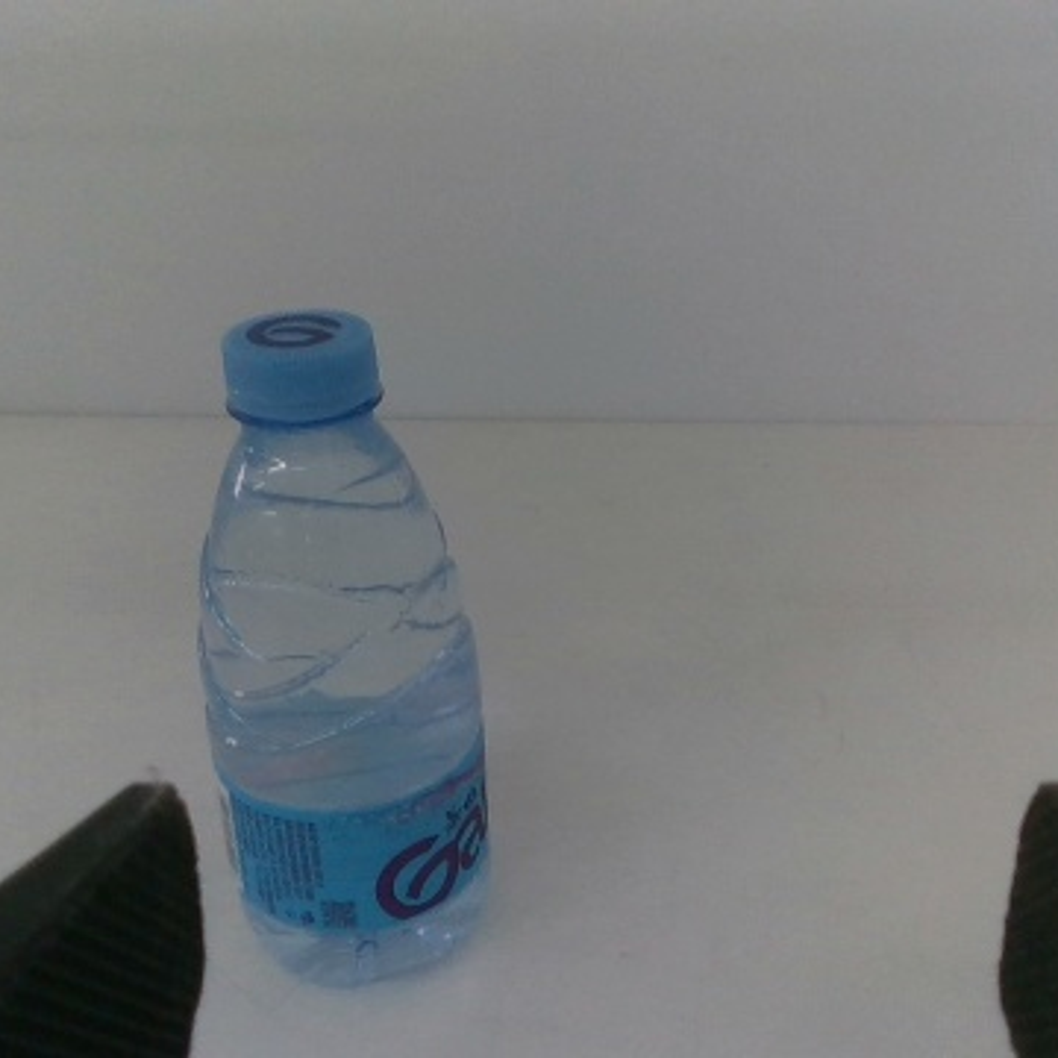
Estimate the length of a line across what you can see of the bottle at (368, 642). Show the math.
Physical span ≈ 6.4 cm
Opposite edges: (200, 663), (468, 630)
Span in pixels = sqrt((468 - 200)^2 + (663 - 630)^2) = 270 px
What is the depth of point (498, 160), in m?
0.590
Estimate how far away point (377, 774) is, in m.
0.297
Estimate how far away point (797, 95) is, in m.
0.569
